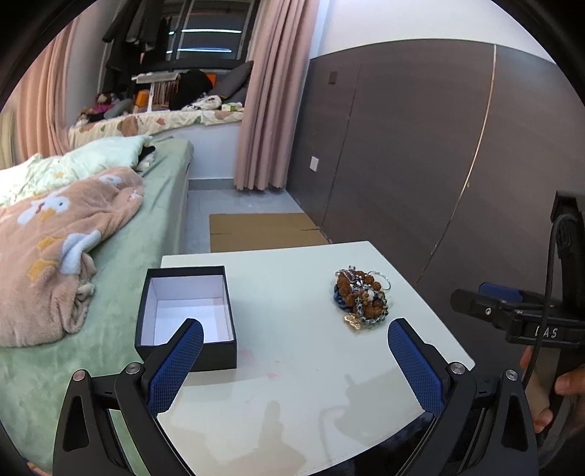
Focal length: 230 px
[request] Camera-to-surface at (226, 160) range? Use a full sentence.
[reply] The picture puts the surface at (226, 160) at a depth of 1.60 metres.
[request] Camera-to-surface at (308, 140) range? Use a full sentence.
[reply] The picture puts the surface at (308, 140) at a depth of 1.44 metres.
[request] Camera-to-surface at (162, 157) range? Use a full sentence.
[reply] The picture puts the surface at (162, 157) at a depth of 0.84 metres.
